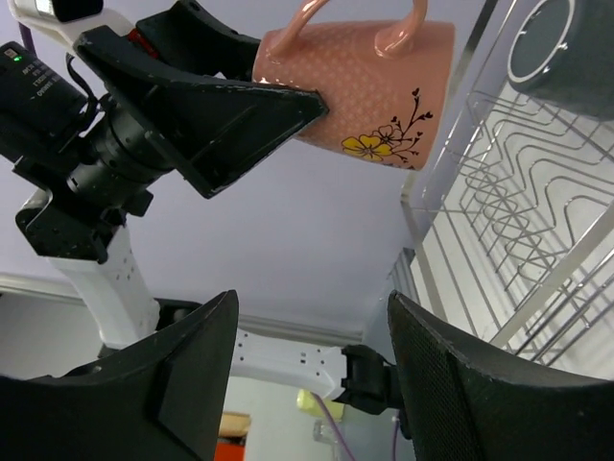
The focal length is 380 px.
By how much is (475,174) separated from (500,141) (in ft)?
0.208

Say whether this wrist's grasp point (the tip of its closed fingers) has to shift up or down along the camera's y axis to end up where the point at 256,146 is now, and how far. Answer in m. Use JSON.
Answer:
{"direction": "up", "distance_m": 0.067}

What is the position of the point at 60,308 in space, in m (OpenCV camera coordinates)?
(-1.838, 0.523, 2.702)

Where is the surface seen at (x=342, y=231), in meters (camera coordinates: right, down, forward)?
(0.056, -0.009, 0.775)

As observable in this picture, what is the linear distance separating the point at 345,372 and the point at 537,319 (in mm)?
268

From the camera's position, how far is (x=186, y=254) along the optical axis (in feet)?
2.692

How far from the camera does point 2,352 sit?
2466 mm

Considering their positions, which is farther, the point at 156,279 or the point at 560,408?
the point at 156,279

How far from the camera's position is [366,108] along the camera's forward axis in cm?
19.0

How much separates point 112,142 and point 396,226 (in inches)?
23.48

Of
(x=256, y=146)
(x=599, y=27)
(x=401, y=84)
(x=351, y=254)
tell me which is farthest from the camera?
(x=351, y=254)

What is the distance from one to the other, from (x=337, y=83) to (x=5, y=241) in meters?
0.915

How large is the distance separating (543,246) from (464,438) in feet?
1.340

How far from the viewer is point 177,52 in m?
0.239

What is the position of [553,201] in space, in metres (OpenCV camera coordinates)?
(0.262, -0.039, 0.411)

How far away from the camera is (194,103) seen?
0.646ft

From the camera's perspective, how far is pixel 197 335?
9.6 cm

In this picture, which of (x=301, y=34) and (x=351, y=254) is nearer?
(x=301, y=34)

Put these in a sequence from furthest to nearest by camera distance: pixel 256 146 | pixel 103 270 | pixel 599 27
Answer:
pixel 103 270 → pixel 599 27 → pixel 256 146

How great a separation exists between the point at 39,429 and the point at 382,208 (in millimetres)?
714

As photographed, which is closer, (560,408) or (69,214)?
(560,408)

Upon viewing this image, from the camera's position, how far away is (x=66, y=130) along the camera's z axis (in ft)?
0.834

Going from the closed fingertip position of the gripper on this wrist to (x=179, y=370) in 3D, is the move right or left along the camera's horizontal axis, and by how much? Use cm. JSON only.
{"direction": "left", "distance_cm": 2.8}

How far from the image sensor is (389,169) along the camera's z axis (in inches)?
26.85

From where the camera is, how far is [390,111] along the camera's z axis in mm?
188

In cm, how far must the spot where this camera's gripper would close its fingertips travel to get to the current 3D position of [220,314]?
4.4

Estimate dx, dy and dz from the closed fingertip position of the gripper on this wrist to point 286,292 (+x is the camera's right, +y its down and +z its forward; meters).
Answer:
(-0.065, 0.114, 0.744)
